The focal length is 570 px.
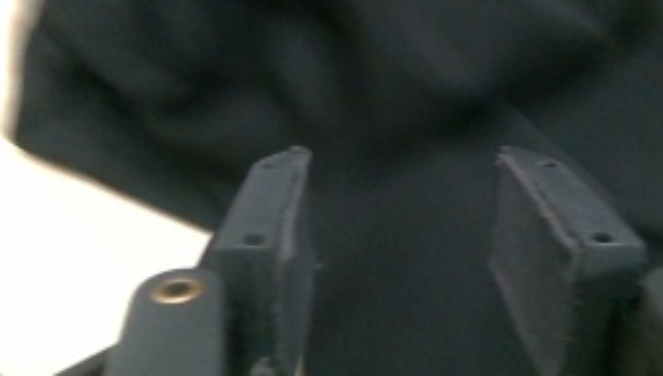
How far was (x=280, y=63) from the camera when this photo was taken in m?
0.183

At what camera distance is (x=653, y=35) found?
237 mm

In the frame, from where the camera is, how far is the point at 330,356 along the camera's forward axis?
0.146 meters

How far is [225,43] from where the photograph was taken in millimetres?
179

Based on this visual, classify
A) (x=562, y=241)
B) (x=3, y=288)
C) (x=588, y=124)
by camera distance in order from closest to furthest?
(x=562, y=241)
(x=3, y=288)
(x=588, y=124)

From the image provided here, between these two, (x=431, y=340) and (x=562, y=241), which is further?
(x=431, y=340)

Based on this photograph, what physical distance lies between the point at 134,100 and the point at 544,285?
0.432 feet

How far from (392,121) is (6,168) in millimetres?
117

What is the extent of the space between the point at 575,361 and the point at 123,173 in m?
0.130

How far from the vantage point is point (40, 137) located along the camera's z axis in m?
0.169

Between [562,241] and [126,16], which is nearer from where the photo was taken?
[562,241]

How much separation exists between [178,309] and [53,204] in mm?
114

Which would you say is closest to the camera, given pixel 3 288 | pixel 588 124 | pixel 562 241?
pixel 562 241

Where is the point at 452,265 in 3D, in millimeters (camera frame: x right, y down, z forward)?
(37, 23, 171)

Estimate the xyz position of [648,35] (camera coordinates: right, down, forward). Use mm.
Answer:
(138, -66, 237)

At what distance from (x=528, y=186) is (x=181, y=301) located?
0.171 feet

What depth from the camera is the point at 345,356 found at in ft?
0.485

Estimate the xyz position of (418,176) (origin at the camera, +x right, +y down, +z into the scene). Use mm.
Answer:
(29, -4, 184)

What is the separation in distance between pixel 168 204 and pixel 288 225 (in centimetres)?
9.4

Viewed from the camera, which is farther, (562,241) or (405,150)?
(405,150)

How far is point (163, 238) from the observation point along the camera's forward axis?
16.1cm

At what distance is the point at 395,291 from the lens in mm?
164

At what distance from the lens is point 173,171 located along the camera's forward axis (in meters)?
0.166
